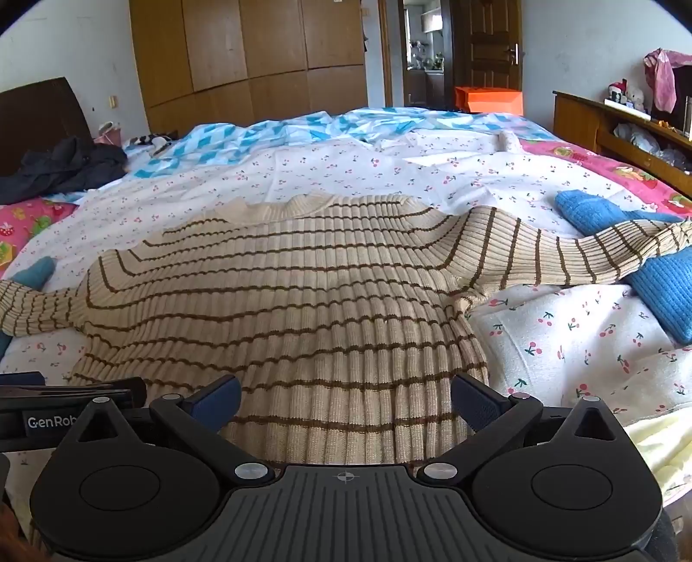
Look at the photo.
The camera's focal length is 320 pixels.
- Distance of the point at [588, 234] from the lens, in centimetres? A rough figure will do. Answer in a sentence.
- The depth of the point at [588, 234] is 30 cm.
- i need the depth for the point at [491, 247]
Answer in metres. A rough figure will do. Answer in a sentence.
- From the lens, the point at [491, 247] is about 0.28 m away.
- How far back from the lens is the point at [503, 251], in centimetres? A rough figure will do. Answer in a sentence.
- Looking through the camera, the point at [503, 251] is about 28 cm away.
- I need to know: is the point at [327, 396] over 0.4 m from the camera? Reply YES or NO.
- NO.
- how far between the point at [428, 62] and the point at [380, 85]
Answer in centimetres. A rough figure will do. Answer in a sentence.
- The point at [428, 62] and the point at [380, 85] sit about 274 cm from each other.
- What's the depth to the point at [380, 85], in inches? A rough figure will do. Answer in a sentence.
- The depth of the point at [380, 85] is 90 in.
